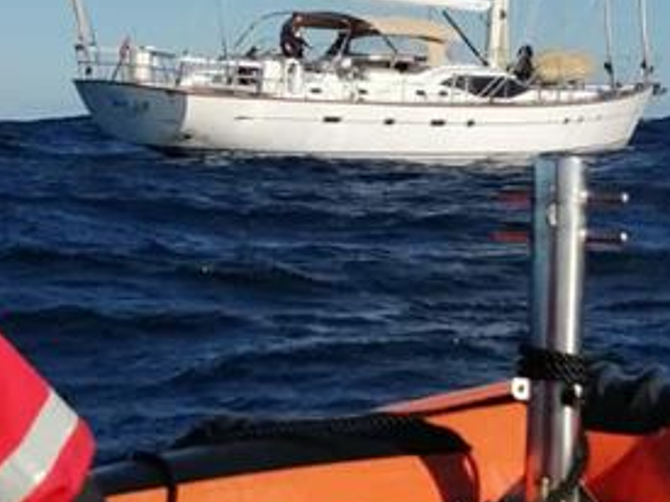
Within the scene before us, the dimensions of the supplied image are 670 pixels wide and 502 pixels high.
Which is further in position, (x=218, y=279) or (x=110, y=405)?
(x=218, y=279)

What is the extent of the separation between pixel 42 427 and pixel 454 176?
1081 inches

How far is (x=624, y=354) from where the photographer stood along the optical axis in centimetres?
895

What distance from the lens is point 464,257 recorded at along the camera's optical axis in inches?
581

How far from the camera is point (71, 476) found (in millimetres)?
2275

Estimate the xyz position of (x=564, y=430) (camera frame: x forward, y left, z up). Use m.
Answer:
(3.78, -0.47, -0.37)

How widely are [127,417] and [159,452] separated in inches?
137

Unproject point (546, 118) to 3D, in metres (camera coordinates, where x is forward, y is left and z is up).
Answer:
(33.42, -3.92, 2.47)

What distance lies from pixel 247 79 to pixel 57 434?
99.5ft

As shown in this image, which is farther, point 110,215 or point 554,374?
point 110,215

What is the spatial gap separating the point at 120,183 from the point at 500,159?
39.5ft

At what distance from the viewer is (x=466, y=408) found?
14.2 feet

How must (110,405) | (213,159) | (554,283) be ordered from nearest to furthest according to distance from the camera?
(554,283) < (110,405) < (213,159)

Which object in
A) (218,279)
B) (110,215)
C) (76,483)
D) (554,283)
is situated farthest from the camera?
(110,215)

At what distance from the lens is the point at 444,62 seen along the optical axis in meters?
34.3

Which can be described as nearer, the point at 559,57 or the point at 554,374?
the point at 554,374

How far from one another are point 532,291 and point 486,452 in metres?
0.67

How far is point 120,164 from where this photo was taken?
92.7ft

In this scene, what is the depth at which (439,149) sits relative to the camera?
3249 cm

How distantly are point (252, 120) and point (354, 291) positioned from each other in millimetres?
19555

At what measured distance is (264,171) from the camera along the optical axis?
28701mm

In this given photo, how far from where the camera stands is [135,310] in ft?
34.0

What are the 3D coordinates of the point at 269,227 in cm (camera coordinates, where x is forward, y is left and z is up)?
(1767, 65, 23)
